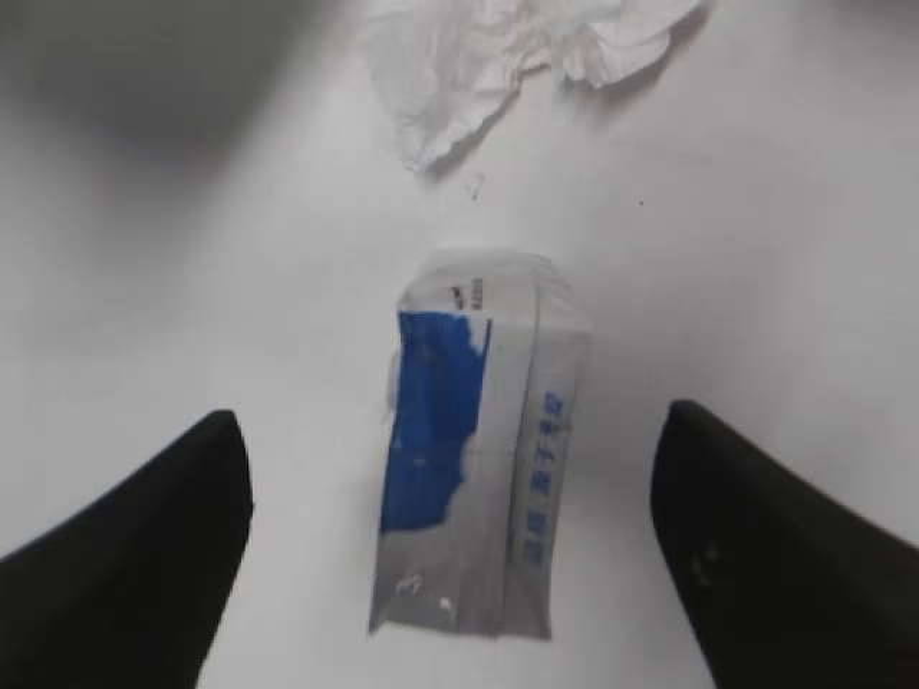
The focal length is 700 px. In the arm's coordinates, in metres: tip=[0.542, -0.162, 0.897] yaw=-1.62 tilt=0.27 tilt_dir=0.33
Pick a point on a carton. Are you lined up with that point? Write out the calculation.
Carton: pixel (474, 454)
Spot straight below the gripper: (461, 440)
Gap right in the picture ≈ 0.002 m
Gap up in the picture ≈ -0.003 m
Picture right, in the arm's axes = (cos(yaw), sin(yaw)) = (cos(-1.62), sin(-1.62)) = (-0.049, -0.999)
Picture up, in the arm's axes = (-sin(yaw), cos(yaw)) = (0.999, -0.049)
Move = gap right · picture right + gap up · picture up = 0.002 · (-0.049, -0.999) + (-0.003) · (0.999, -0.049) = (-0.003, -0.002) m
Target = tip + move = (0.542, -0.162) + (-0.003, -0.002) = (0.539, -0.164) m
Length of the move = √((-0.003)² + (-0.002)²) = 0.004 m
Lined up (within 0.02 m)? 0.004 < 0.02, so yes
